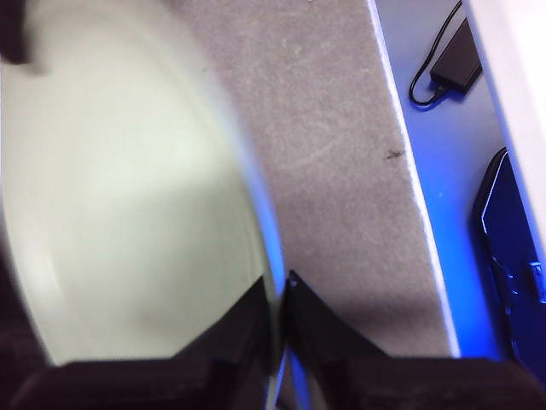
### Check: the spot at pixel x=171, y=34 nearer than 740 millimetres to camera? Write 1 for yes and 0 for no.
1

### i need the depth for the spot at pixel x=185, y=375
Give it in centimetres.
5.5 centimetres

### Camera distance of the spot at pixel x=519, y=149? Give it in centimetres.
20.0 centimetres

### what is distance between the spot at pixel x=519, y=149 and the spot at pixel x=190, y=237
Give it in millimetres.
170 millimetres

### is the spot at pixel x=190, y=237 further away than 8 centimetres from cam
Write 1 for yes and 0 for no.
1

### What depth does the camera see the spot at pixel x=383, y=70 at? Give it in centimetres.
24.5 centimetres

